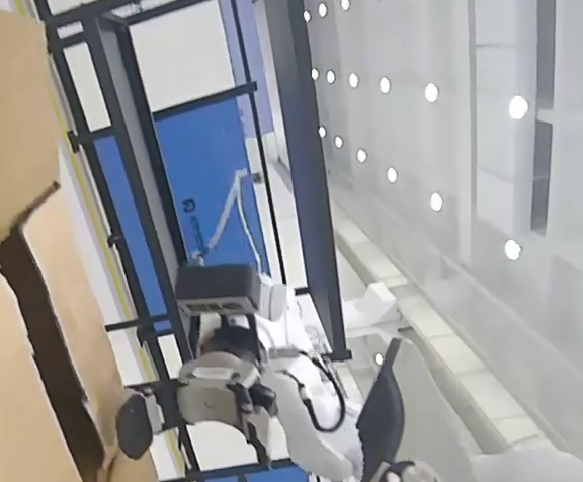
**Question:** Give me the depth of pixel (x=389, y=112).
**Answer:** 6.784 m

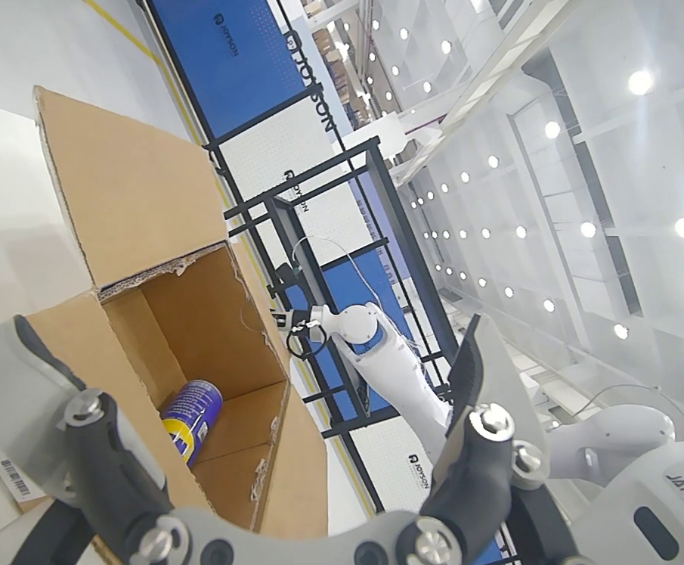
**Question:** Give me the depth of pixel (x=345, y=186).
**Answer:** 3.136 m

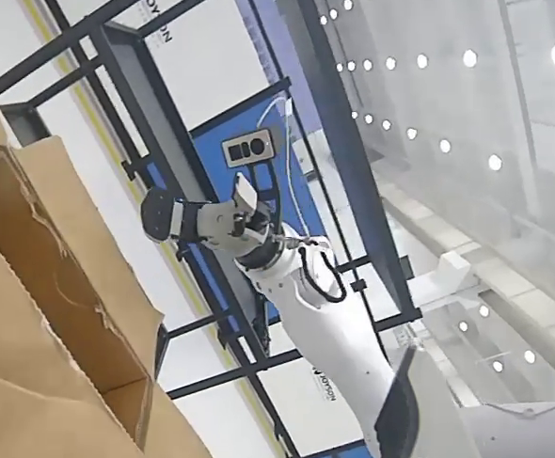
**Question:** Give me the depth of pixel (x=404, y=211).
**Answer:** 6.298 m

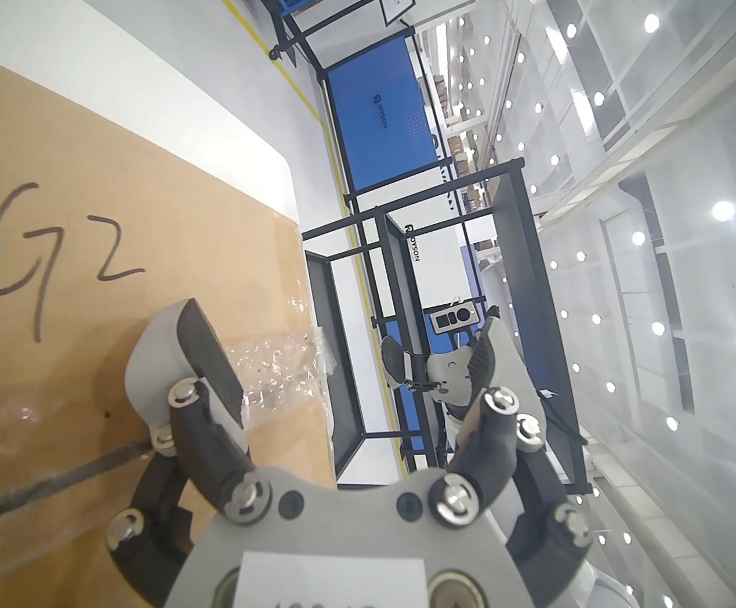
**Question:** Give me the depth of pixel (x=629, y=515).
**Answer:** 3.499 m

